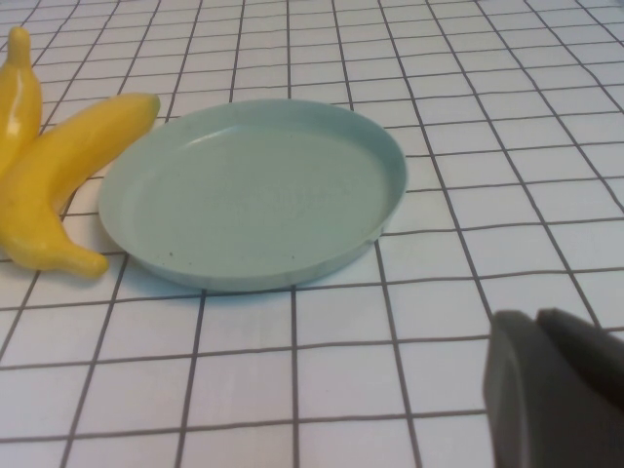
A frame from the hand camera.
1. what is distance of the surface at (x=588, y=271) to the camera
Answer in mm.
Depth: 318 millimetres.
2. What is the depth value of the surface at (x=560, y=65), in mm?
It's 503 millimetres away.
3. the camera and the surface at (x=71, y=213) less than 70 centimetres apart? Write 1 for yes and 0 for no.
1
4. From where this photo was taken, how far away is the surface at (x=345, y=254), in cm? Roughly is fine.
Close to 31 centimetres.
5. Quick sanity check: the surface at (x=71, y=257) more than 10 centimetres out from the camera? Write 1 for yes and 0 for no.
1
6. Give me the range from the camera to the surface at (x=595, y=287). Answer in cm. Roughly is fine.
31 centimetres or so.
